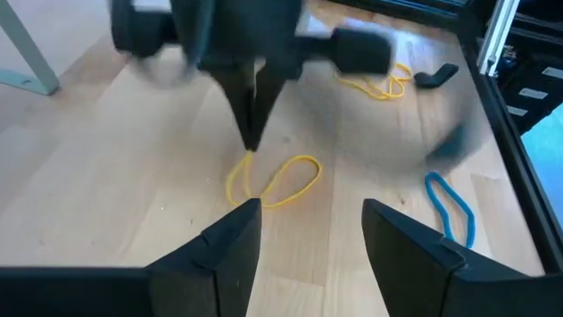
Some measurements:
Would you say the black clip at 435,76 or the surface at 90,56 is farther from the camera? black clip at 435,76
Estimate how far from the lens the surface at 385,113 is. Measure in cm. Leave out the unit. 32.6
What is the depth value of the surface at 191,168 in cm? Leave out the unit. 24.7
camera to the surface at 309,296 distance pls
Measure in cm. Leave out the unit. 20.0
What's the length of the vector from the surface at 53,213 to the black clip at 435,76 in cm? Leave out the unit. 42.0
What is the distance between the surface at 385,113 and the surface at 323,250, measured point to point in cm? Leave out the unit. 18.2
